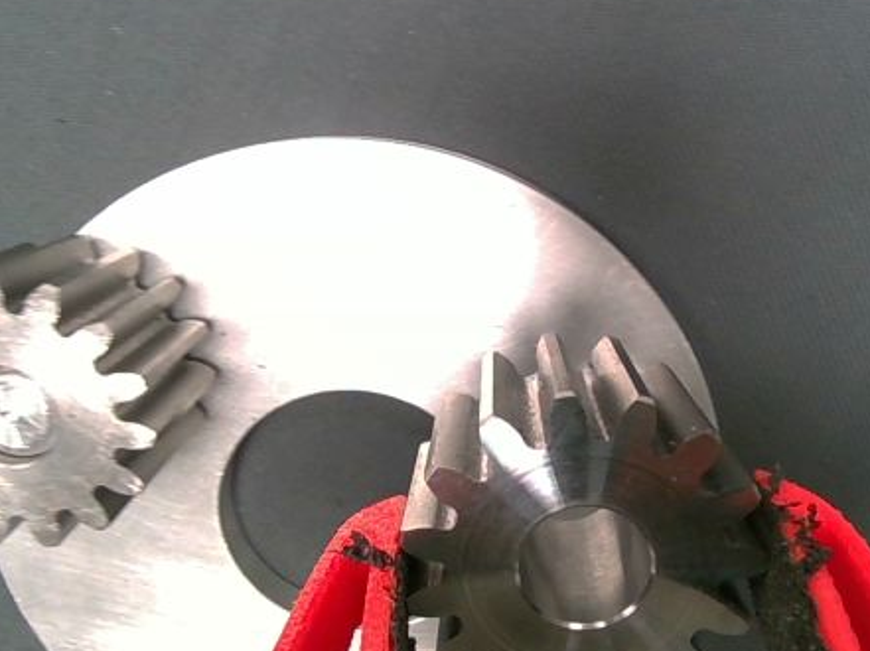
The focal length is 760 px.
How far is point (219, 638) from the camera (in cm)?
14.7
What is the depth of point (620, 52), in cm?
12.6
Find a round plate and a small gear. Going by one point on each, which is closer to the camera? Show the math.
Round plate: pixel (342, 263), depth ~ 12.6 cm
Small gear: pixel (36, 381), depth ~ 10.4 cm
Compare the depths: 10.4 < 12.6
Closer: small gear
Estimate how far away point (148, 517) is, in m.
0.139
